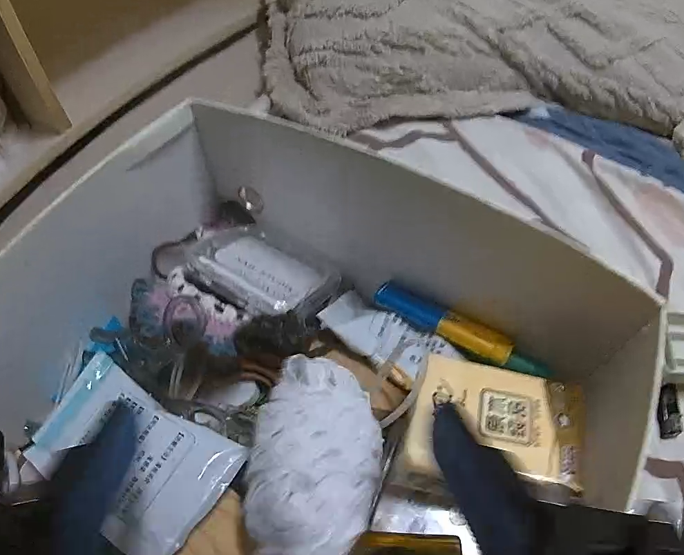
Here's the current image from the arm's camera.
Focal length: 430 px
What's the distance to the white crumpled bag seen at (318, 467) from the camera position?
12.5 cm.

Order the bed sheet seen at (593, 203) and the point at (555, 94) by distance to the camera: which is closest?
The bed sheet seen at (593, 203).

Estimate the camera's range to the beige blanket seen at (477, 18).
35.5 cm.

